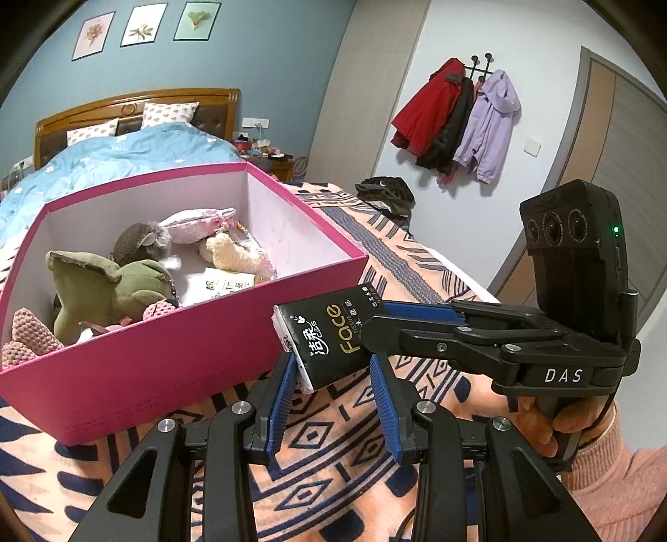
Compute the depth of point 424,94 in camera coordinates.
Depth: 108.0 centimeters.
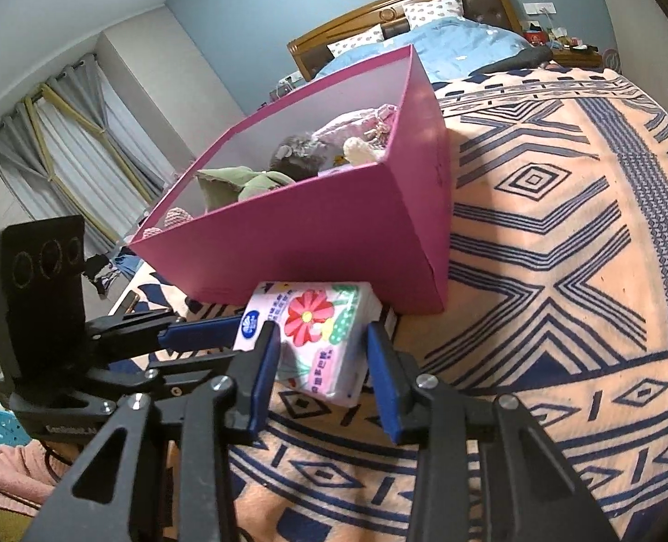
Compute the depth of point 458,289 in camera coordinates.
Depth: 15.8 centimeters.
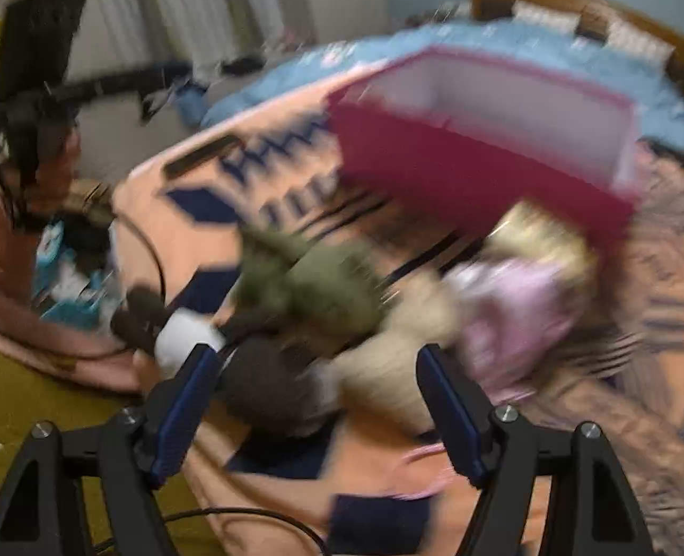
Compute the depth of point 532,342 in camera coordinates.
Depth: 15.6 centimeters.
